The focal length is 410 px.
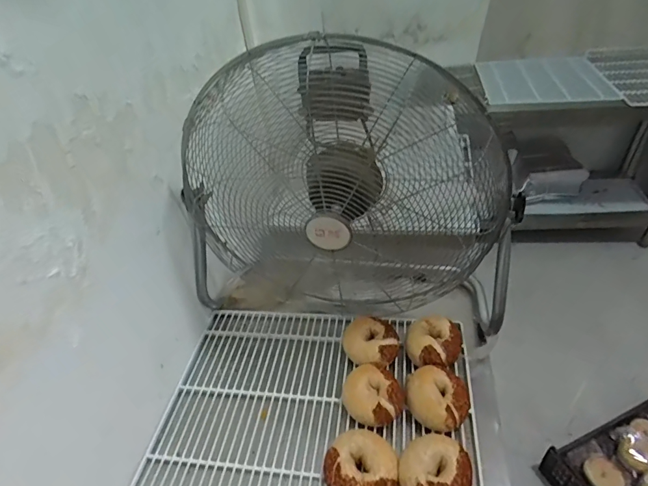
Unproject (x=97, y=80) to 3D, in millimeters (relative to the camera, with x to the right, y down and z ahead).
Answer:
(-313, -226, 570)

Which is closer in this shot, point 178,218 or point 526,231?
point 178,218

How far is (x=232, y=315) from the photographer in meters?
0.93

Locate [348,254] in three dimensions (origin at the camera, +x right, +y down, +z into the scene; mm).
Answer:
(60, 28, 1015)

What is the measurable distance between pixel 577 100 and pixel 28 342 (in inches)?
59.14

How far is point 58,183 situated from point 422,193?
0.56m

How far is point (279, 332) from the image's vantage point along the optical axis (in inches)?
34.39

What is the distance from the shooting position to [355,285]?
958 millimetres

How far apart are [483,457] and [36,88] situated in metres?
0.79

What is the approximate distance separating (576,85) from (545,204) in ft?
2.02

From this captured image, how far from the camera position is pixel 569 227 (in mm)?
1742

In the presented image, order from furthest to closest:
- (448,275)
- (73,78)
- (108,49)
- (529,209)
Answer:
(529,209) > (448,275) > (108,49) > (73,78)

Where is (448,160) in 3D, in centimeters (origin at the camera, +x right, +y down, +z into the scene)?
(21.0, -13.8, 69.0)

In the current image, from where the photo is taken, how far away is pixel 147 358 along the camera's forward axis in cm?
71.7

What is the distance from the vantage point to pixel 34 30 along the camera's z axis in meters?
0.46

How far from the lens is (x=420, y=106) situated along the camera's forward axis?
0.62 m

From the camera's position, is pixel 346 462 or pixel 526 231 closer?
pixel 346 462

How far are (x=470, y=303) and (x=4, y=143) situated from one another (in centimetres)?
84.5

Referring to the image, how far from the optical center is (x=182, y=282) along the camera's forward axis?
0.81 metres

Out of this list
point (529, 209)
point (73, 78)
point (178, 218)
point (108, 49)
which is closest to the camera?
point (73, 78)

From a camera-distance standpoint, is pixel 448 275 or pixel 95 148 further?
pixel 448 275

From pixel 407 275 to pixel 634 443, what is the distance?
0.91 m

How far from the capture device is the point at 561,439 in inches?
52.02
